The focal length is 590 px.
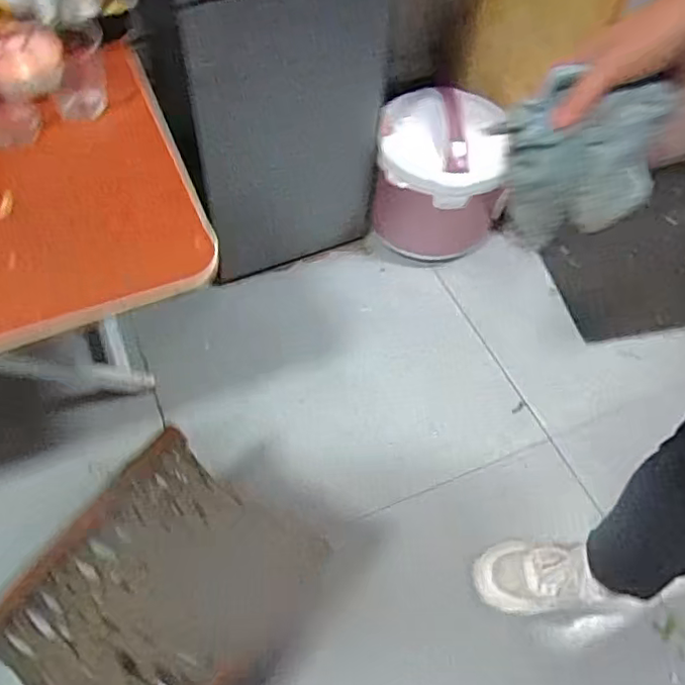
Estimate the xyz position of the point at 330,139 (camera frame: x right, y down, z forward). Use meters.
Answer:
(-0.025, -0.388, 1.143)

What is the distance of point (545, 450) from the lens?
0.988 m

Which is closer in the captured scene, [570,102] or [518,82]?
[570,102]

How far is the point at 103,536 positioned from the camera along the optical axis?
1.983 ft

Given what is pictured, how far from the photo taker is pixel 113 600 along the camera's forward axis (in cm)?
57.6

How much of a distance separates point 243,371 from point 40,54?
570mm

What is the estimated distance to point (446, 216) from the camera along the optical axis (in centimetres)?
117.3

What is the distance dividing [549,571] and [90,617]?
1.912 feet

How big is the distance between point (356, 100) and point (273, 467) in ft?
2.219

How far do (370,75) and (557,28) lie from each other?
0.987 feet

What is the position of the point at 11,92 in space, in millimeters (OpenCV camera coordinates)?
(-392, -296, 674)

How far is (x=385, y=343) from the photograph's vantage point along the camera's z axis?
1118mm

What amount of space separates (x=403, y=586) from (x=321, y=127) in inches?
31.84

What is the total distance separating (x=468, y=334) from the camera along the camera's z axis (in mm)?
1128

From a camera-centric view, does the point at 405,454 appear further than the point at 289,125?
No

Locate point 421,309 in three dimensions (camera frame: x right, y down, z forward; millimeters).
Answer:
(149, -62, 1148)

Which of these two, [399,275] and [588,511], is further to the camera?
[399,275]

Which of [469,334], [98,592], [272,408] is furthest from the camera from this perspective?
[469,334]

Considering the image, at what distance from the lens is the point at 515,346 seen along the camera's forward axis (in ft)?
3.645

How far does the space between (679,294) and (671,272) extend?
4.8 centimetres

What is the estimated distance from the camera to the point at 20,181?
24.11 inches

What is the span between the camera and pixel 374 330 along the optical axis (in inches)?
44.44

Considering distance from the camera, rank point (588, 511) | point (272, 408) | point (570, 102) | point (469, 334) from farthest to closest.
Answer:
point (469, 334) > point (272, 408) > point (588, 511) > point (570, 102)
